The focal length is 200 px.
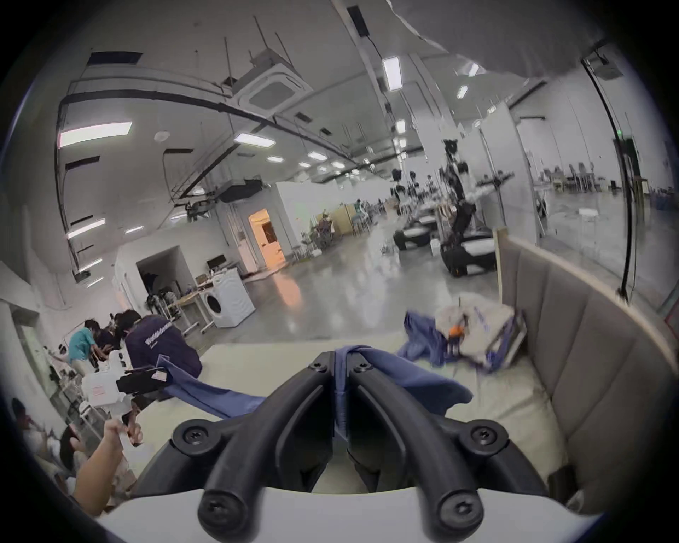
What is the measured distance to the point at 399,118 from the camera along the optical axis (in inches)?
204.01

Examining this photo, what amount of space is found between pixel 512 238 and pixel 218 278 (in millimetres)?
3364

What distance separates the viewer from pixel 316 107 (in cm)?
527.8

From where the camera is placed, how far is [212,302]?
9.540 ft

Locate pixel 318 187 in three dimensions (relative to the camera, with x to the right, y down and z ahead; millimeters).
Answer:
(-860, -3404, 7647)

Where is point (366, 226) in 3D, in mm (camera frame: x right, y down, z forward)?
(994, -1632, 7122)

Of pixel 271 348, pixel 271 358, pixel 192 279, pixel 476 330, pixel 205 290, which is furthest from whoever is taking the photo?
pixel 192 279

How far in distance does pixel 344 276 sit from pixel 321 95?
577.4 centimetres

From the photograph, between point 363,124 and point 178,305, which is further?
point 363,124

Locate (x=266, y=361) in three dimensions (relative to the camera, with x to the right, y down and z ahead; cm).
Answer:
(-40.2, 49.6, 99.5)

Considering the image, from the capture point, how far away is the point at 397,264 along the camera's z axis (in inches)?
127.81

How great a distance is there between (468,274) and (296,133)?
5.377 m

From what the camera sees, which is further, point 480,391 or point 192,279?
point 192,279

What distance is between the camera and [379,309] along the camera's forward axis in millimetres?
2108

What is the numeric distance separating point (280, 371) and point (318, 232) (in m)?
6.359

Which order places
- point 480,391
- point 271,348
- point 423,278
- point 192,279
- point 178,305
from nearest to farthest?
point 480,391, point 271,348, point 423,278, point 178,305, point 192,279

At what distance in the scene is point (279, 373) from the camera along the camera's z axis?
86.6 centimetres

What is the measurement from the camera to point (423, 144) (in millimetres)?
4479

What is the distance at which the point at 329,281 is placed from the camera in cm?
364.3

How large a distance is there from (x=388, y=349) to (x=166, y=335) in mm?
1264

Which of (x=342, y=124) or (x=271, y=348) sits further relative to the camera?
(x=342, y=124)

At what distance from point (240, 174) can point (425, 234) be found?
269.45 inches

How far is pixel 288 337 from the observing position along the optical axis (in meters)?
2.137
